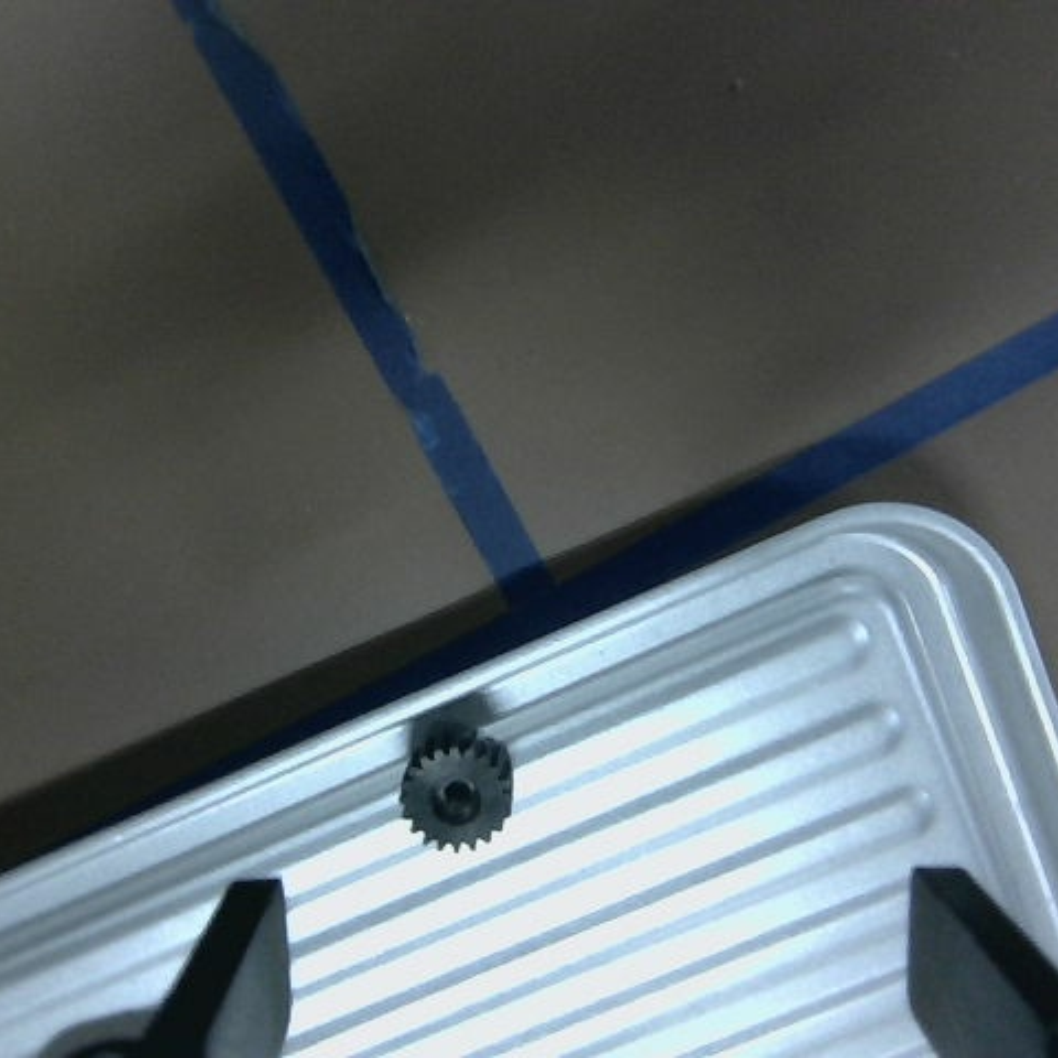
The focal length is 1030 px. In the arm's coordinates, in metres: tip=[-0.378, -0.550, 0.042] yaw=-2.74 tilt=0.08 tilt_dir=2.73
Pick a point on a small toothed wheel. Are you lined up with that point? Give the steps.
Small toothed wheel: pixel (455, 792)
Going straight down, the gripper lands at: (562, 776)
Error right in the picture ≈ -0.021 m
Error up in the picture ≈ 0.001 m
Picture right, in the arm's axes = (cos(yaw), sin(yaw)) = (cos(-2.74), sin(-2.74)) = (-0.920, -0.391)
Picture up, in the arm's axes = (-sin(yaw), cos(yaw)) = (0.391, -0.920)
Move = error right × picture right + error up × picture up = -0.021 × (-0.920, -0.391) + 0.001 × (0.391, -0.920) = (0.020, 0.007) m
Goal = tip + move = (-0.378, -0.550) + (0.020, 0.007) = (-0.358, -0.543) m
Distance to move = √(0.020² + 0.007²) = 0.021 m
Lined up (within 0.02 m)? 0.021 ≥ 0.02, so no
